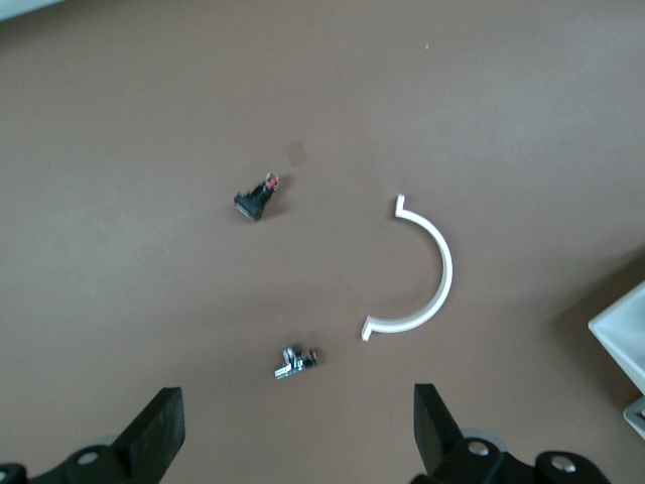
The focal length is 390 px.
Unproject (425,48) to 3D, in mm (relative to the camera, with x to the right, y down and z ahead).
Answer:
(129, -254, 499)

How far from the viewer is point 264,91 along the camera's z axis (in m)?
0.519

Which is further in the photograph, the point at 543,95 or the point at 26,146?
the point at 26,146

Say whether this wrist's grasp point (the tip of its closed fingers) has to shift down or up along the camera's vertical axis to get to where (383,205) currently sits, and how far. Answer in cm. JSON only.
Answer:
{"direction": "up", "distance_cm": 11.7}

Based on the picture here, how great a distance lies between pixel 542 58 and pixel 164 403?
1.853 ft

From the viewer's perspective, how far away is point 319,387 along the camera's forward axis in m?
0.547

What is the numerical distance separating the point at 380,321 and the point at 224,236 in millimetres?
243

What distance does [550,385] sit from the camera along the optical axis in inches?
20.52

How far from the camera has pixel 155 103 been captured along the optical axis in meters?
0.533

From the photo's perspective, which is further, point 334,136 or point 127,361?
point 127,361

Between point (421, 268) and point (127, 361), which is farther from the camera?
point (127, 361)

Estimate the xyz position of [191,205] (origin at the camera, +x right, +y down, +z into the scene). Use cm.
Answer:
(-18.5, -5.7, 54.0)

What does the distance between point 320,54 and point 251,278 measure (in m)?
0.313

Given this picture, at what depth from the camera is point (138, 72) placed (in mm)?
531

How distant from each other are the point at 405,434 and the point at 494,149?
40.4 cm

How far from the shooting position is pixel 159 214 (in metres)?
0.545

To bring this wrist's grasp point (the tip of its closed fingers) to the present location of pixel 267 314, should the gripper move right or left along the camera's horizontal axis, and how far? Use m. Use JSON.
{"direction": "left", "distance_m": 0.071}

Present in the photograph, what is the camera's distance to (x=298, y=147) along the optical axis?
20.53 inches

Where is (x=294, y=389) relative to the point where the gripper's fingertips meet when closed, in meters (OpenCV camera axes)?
(-0.033, 0.140, 0.386)

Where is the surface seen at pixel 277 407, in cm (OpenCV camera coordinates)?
(-6.8, 23.0, 55.5)

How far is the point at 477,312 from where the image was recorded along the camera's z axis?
0.521 m

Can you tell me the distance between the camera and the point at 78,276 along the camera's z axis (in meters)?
0.563

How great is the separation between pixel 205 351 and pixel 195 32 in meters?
0.438

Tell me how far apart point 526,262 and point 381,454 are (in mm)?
331

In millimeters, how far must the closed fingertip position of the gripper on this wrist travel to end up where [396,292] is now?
378
